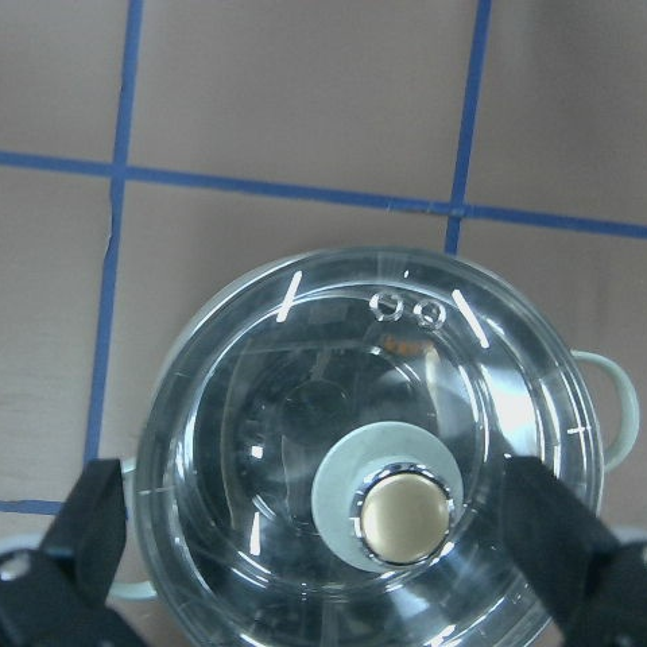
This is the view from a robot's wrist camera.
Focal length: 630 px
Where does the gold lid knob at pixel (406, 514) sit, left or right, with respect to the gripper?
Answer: right
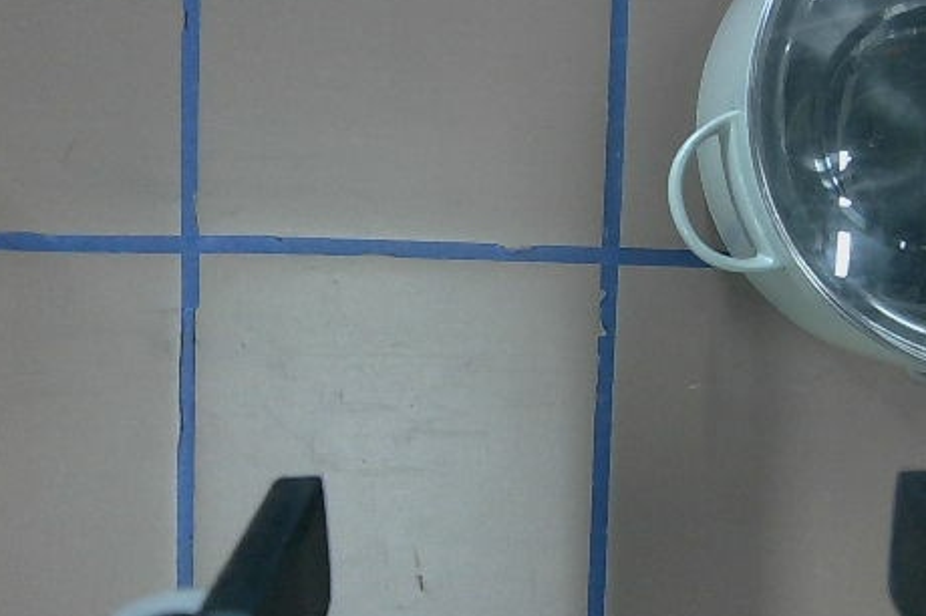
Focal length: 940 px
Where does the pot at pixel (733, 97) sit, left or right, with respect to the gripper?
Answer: right
